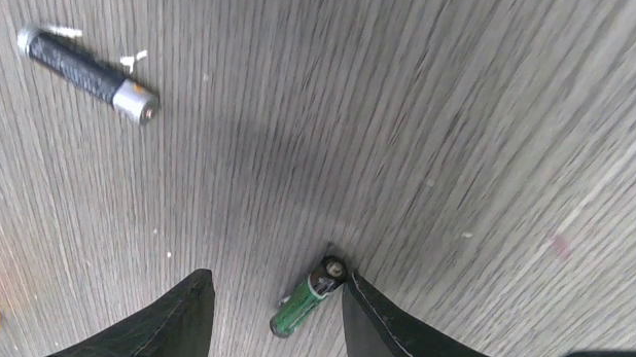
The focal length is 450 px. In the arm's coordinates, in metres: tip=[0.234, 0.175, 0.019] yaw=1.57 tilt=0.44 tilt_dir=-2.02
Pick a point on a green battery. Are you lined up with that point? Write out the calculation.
Green battery: at (328, 275)
Going straight down, the gripper lands at: (290, 266)
Offset right in the picture ≈ 0.016 m
Offset up in the picture ≈ 0.005 m, ignoring height (the point only appears below the landing spot because of the viewpoint)
Picture right, in the arm's axes = (cos(yaw), sin(yaw)) = (cos(1.57), sin(1.57)) = (0.001, 1.000)
Picture up, in the arm's axes = (-sin(yaw), cos(yaw)) = (-1.000, 0.001)
Move = offset right × picture right + offset up × picture up = 0.016 × (0.001, 1.000) + 0.005 × (-1.000, 0.001) = (-0.005, 0.016) m
Goal = tip + move = (0.234, 0.175) + (-0.005, 0.016) = (0.229, 0.191) m
Distance to move = √((-0.005)² + 0.016²) = 0.017 m
Lined up (within 0.02 m)? 0.017 < 0.02, so yes
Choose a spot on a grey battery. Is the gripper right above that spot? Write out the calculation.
Grey battery: at (43, 46)
Going straight down, the gripper lands at: (290, 266)
Offset right in the picture ≈ -0.074 m
Offset up in the picture ≈ 0.068 m
Picture right, in the arm's axes = (cos(yaw), sin(yaw)) = (cos(1.57), sin(1.57)) = (0.001, 1.000)
Picture up, in the arm's axes = (-sin(yaw), cos(yaw)) = (-1.000, 0.001)
Move = offset right × picture right + offset up × picture up = -0.074 × (0.001, 1.000) + 0.068 × (-1.000, 0.001) = (-0.068, -0.074) m
Goal = tip + move = (0.234, 0.175) + (-0.068, -0.074) = (0.166, 0.101) m
Distance to move = √((-0.068)² + (-0.074)²) = 0.100 m
Lined up (within 0.02 m)? 0.100 ≥ 0.02, so no
